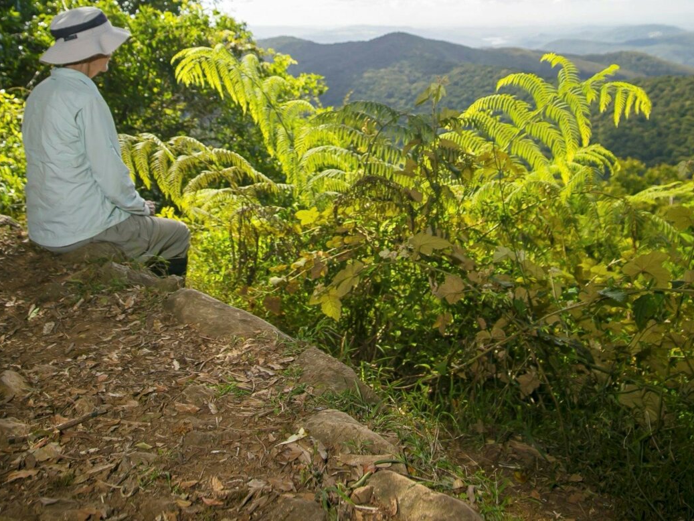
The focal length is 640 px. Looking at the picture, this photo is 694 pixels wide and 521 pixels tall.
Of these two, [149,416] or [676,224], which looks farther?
[676,224]

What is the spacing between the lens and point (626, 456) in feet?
8.69

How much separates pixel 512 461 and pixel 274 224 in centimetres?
201

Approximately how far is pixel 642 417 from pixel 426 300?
1.22 meters

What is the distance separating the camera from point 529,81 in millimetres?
4492

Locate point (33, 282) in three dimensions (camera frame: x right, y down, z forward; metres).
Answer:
(-1.68, 0.12, 3.43)

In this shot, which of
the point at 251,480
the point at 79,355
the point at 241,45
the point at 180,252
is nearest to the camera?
the point at 251,480

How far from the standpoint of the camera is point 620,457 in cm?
270

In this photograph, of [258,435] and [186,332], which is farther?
[186,332]

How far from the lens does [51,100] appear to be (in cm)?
343

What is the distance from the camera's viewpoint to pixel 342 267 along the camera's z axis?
3.63 m

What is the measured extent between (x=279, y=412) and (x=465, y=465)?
77 cm

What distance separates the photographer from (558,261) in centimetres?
463

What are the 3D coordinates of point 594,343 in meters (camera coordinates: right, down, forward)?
(1.16, 0.39, 3.00)

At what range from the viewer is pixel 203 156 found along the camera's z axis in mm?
4305

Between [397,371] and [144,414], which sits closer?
[144,414]

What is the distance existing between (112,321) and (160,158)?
166 cm

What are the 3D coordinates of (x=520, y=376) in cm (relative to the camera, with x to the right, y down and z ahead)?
(81, 54, 300)

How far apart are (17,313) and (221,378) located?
1233mm

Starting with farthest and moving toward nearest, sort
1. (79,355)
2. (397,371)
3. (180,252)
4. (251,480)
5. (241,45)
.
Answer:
(241,45) → (180,252) → (397,371) → (79,355) → (251,480)

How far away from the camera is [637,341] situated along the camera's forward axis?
2.80 metres

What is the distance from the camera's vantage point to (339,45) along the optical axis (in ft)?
138

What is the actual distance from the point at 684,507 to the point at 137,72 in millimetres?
8537
